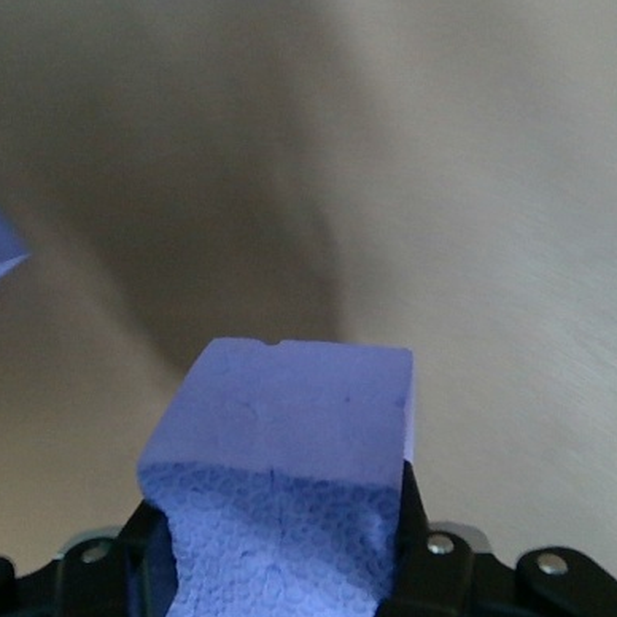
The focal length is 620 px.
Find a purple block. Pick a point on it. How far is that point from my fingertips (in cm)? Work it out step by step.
Where the fingertips would meet: pixel (287, 490), depth ≈ 16.4 cm
Purple block: pixel (272, 455), depth ≈ 12.8 cm
Ahead = object depth − fingertip depth = 12.8 − 16.4 = -3.6 cm
Right of the fingertips ≈ -0.1 cm
Down from the fingertips ≈ -2.0 cm
Distance = √(ahead² + right² + down²) = √((-3.6)² + (-0.1)² + (-2.0)²) = 4.1 cm
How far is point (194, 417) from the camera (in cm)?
14.0
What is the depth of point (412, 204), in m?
0.220
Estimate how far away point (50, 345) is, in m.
0.240
